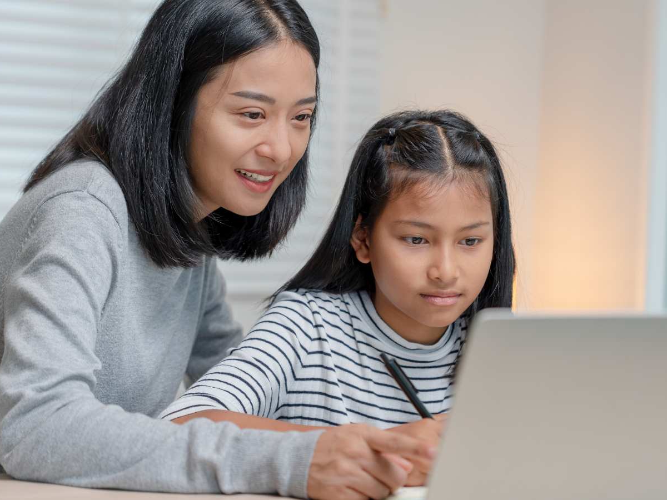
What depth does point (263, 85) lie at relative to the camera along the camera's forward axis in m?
1.08

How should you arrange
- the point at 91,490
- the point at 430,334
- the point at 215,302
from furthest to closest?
the point at 215,302
the point at 430,334
the point at 91,490

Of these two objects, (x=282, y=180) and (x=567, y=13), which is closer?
(x=282, y=180)

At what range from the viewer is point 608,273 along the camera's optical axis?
8.88ft

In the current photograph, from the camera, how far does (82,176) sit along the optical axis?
3.32ft

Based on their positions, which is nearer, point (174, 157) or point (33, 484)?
point (33, 484)

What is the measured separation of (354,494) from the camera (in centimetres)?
70

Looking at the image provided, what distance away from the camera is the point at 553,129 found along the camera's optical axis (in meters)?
2.99

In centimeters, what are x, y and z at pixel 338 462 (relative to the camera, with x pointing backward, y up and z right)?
(-70, -17, 0)

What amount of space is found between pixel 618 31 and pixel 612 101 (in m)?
0.22

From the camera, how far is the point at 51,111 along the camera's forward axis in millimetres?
2287

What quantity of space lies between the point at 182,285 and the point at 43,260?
0.41 meters

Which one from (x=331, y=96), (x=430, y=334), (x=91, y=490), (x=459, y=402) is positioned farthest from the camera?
(x=331, y=96)

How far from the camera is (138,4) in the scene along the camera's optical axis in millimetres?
2344

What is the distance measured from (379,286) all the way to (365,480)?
475 mm

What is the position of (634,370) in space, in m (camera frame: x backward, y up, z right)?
(-0.60, -0.08, 0.21)

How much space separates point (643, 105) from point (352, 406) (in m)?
1.84

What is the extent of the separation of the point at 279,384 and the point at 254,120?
335mm

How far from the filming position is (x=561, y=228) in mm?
2928

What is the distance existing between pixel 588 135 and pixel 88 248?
223cm

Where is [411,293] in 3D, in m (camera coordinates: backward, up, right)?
(-1.10, -0.05, 0.10)

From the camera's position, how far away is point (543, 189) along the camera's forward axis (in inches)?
119
